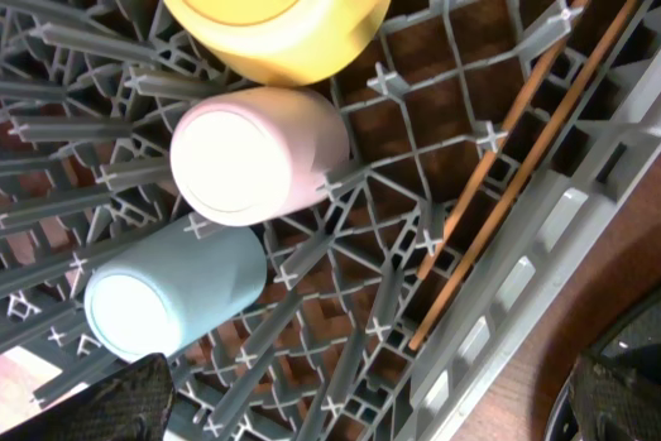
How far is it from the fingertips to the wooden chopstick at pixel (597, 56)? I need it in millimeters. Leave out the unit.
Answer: 172
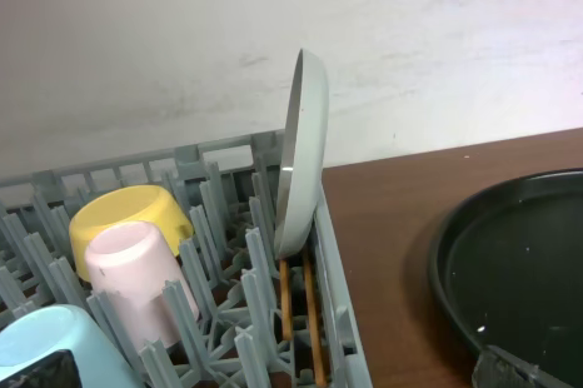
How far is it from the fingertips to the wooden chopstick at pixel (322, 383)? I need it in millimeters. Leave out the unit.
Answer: 181
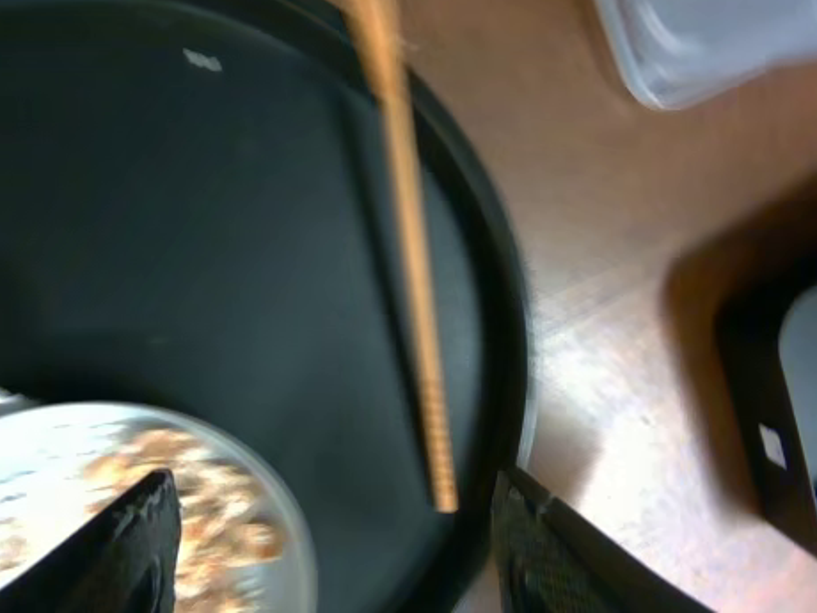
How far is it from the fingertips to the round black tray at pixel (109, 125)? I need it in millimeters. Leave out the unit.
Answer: 188
